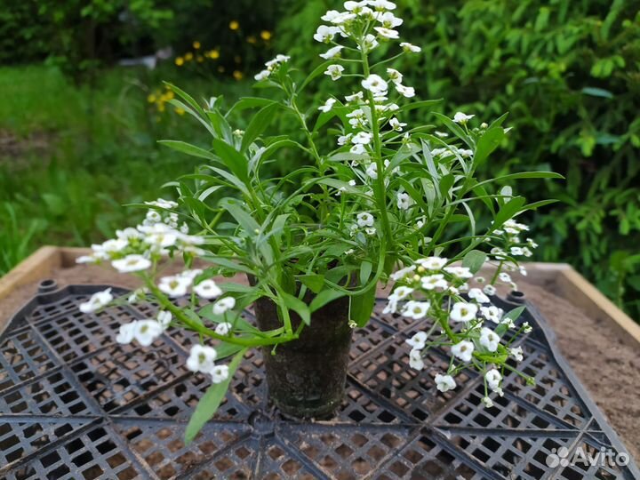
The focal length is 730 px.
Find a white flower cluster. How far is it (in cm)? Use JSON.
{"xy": [176, 285], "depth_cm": 30.0}
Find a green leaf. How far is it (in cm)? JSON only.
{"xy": [211, 401], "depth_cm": 33.3}
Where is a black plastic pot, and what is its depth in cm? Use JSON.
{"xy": [308, 360], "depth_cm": 44.3}
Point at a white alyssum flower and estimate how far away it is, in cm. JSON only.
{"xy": [132, 263], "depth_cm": 29.7}
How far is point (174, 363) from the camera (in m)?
0.522
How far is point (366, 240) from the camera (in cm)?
41.2
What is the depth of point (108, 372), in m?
0.516
